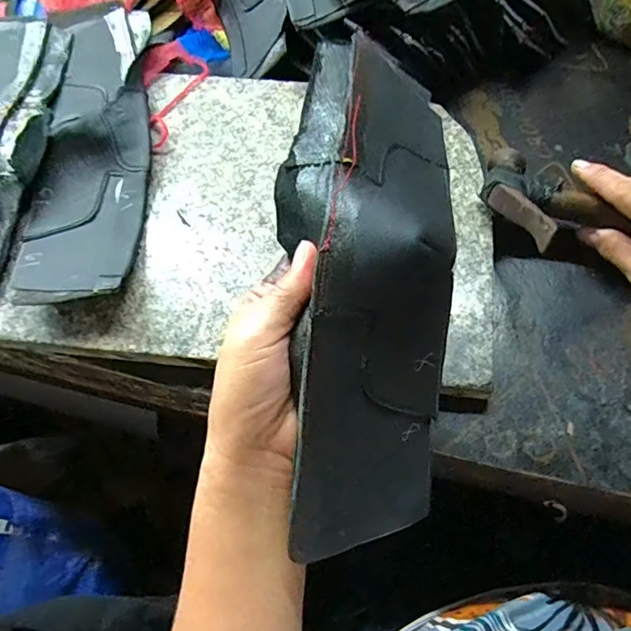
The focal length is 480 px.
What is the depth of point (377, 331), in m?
0.222
